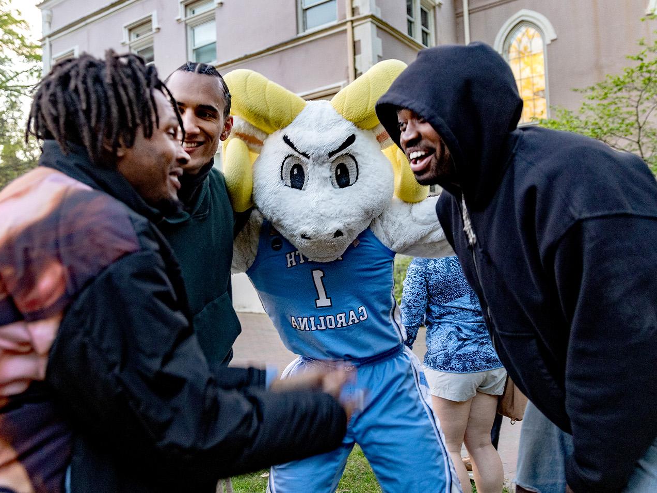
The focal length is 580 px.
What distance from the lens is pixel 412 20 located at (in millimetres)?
12490

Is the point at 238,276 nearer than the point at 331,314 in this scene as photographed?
No

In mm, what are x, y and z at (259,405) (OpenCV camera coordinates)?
(-155, 359, 1312)

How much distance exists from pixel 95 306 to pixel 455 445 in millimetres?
3010

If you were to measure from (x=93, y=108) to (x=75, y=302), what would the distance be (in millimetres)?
491

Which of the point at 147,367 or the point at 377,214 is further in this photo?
the point at 377,214

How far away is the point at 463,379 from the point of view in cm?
348

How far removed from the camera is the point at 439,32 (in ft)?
42.7

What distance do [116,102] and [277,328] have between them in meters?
1.78

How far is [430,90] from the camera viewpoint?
1.79 meters

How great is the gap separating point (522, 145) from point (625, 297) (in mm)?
549

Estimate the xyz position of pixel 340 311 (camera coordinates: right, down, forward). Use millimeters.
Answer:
(57, 298, 2662)

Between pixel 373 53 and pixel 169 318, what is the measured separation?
10.3m

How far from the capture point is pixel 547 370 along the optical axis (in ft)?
5.61

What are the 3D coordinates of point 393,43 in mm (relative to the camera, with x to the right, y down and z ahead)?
(1294, -4047, 11559)

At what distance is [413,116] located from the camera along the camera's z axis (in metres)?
1.92

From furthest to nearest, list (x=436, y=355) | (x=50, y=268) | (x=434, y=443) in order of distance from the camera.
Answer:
(x=436, y=355) → (x=434, y=443) → (x=50, y=268)

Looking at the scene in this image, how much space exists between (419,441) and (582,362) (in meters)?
1.12

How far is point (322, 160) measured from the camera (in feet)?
8.78

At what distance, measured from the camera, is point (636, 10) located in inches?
438

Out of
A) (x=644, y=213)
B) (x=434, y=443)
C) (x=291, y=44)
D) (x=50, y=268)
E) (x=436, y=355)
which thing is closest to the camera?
(x=50, y=268)

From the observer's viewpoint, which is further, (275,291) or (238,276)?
(238,276)

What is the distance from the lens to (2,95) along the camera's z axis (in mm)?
16518
